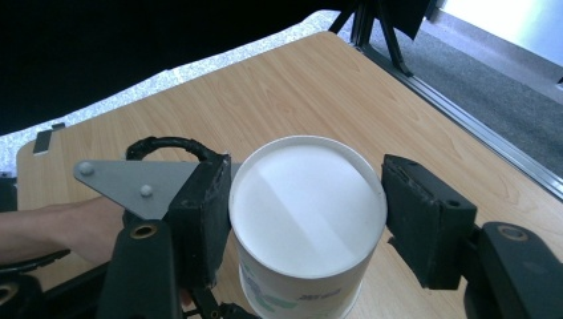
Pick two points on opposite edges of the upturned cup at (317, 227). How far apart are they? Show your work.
True span ≈ 4.5 cm
Edge pixels: (233, 227), (384, 227)
Apparent span = 384 − 233 = 151 px
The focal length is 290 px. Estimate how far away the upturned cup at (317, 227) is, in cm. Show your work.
Distance from the camera = focal length × true span ÷ apparent span = 290 × 4.5 ÷ 151 = 8.6 cm
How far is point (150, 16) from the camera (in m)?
1.113
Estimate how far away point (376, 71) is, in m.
0.520
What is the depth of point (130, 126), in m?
0.466
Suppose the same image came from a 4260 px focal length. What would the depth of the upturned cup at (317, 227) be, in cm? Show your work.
Distance from the camera = focal length × true span ÷ apparent span = 4260 × 4.5 ÷ 151 = 127.0 cm
